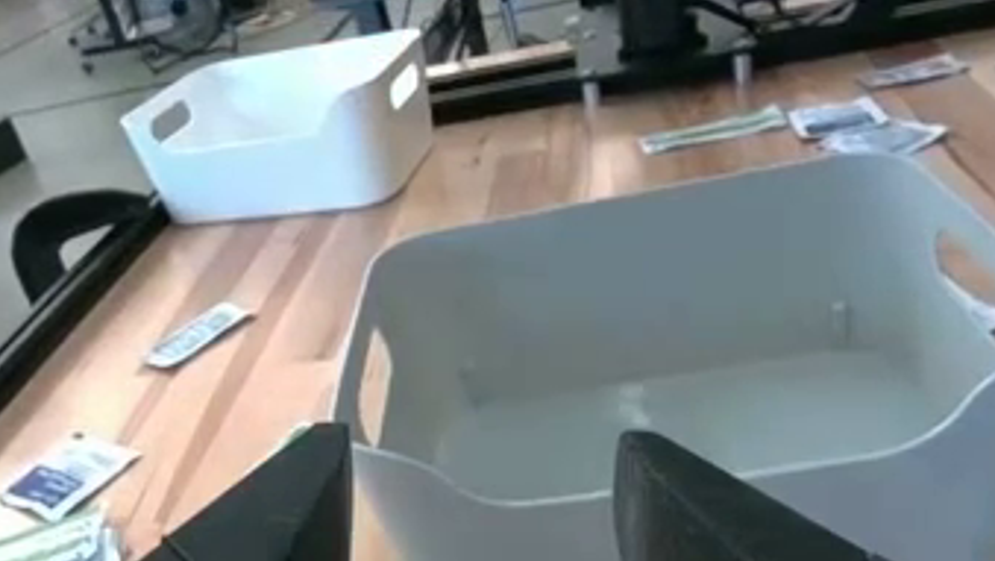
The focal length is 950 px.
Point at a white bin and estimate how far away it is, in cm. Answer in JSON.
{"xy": [321, 130], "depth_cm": 61.2}
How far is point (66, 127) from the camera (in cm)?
378.6
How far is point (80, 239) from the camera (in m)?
0.679
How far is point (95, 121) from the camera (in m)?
3.770
